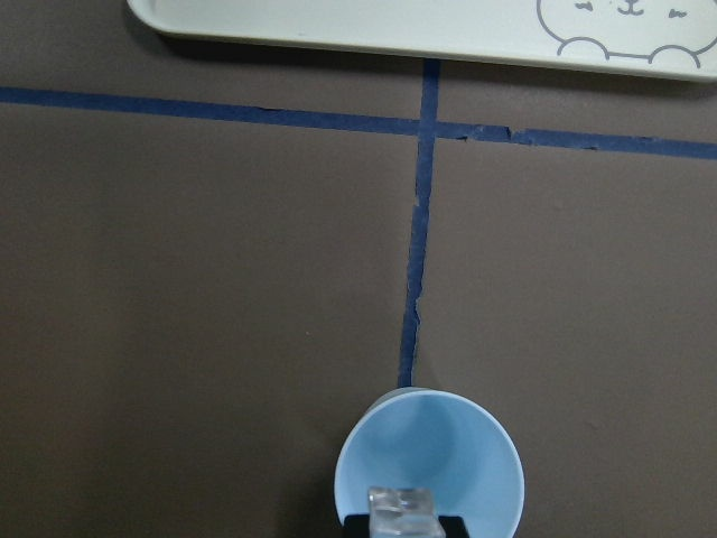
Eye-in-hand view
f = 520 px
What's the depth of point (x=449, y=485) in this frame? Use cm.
28
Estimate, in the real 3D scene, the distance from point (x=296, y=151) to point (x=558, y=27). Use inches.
7
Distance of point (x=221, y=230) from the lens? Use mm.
305
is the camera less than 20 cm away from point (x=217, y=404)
no
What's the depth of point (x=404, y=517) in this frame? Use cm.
16
